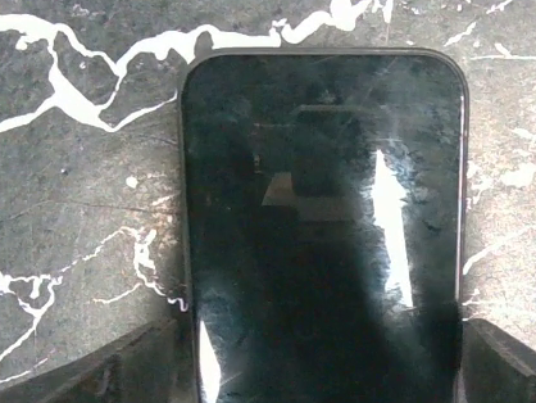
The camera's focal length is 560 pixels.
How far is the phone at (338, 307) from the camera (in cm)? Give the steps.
True span ≈ 7.0 cm
Edge pixels: (191, 307), (459, 307)
Apparent span = 459 - 191 = 268 px
Distance = focal length * true span / apparent span = 560 * 7.0 / 268 = 14.6 cm
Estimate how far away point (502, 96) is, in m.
0.142
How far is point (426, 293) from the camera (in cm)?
14.7
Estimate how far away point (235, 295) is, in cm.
14.3
